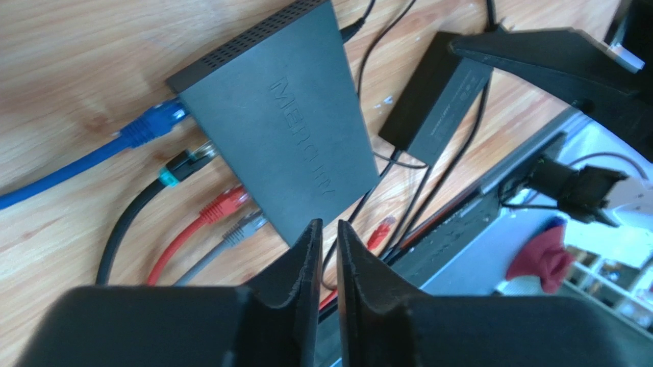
delta depth the grey plug seen at (x=247, y=226) vs the blue plug seen at (x=157, y=122)?
Options: 10 centimetres | 5 centimetres | 3 centimetres | 7 centimetres
Answer:
7 centimetres
Estimate depth: the surface at (x=102, y=240).
Options: 40 centimetres | 20 centimetres | 83 centimetres | 169 centimetres
Answer:
20 centimetres
Pick the farther one: the black plug seen at (x=187, y=160) or the surface at (x=534, y=219).
Options: the black plug seen at (x=187, y=160) | the surface at (x=534, y=219)
Answer:
the surface at (x=534, y=219)
Determine whether the red plug seen at (x=226, y=205) or the surface at (x=136, y=67) is closer to the camera.
Options: the red plug seen at (x=226, y=205) | the surface at (x=136, y=67)
Answer:
the surface at (x=136, y=67)
What's the distance to the surface at (x=250, y=157) from the camera position?
Options: 20 centimetres | 13 centimetres
Answer:
20 centimetres
Let me know the depth of the surface at (x=583, y=179).
Options: 110 centimetres | 234 centimetres | 51 centimetres
Answer:
51 centimetres
In this image, is the surface at (x=295, y=179) over 17 centimetres away from the camera?
Options: No | Yes
Answer:
Yes
